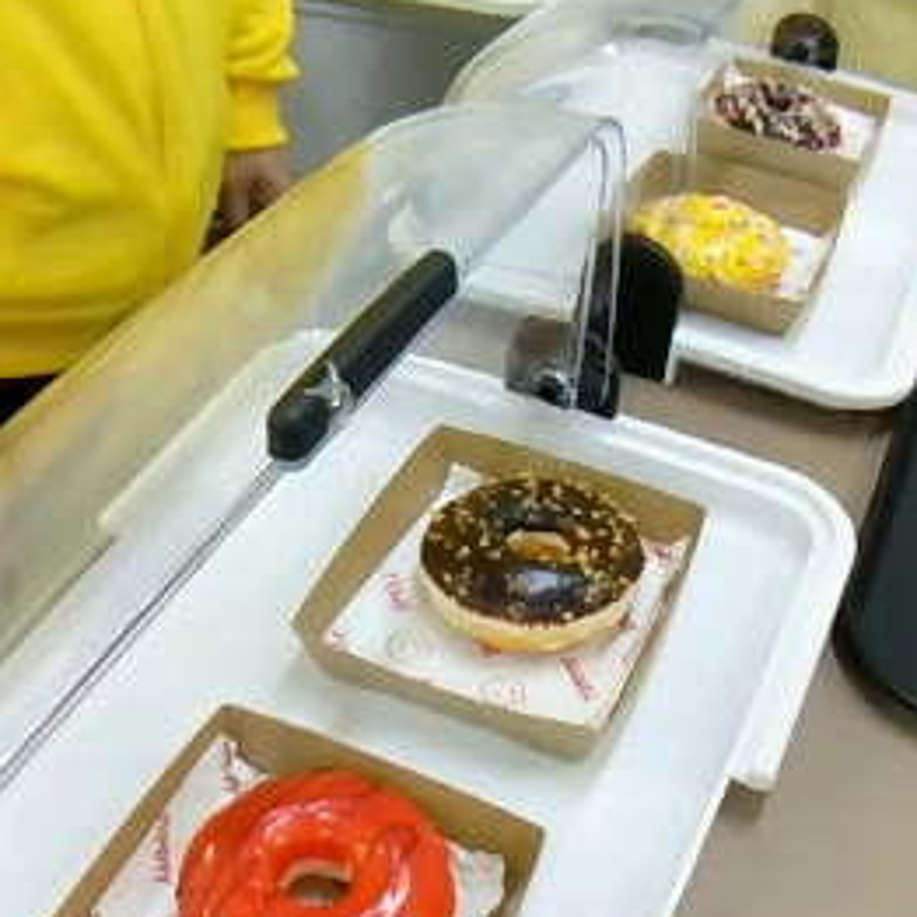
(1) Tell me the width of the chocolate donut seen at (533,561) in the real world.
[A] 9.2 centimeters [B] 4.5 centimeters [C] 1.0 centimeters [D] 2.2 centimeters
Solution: [A]
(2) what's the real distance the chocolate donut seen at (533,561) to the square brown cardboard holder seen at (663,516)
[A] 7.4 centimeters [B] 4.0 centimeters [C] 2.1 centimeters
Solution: [A]
